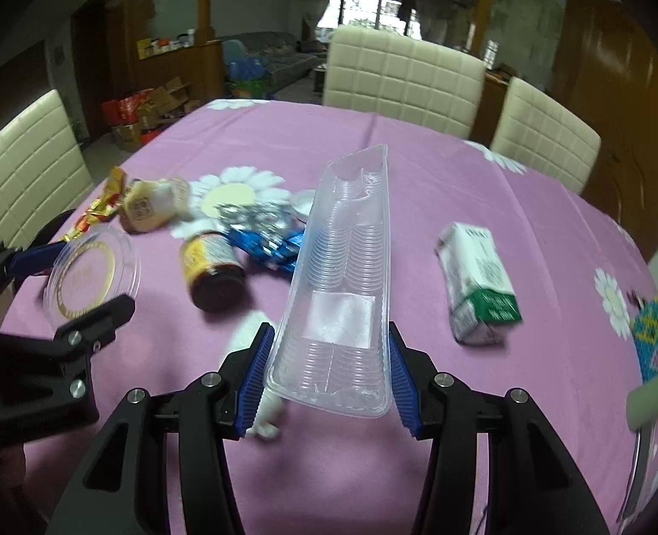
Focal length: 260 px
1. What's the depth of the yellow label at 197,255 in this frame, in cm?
16.2 centimetres.
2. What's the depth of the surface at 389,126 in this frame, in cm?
43.8 centimetres.
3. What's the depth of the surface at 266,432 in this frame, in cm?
12.3 centimetres.
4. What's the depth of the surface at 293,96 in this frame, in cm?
271.1 centimetres.
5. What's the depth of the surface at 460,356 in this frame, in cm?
18.0 centimetres.
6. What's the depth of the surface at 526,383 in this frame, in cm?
16.4 centimetres.
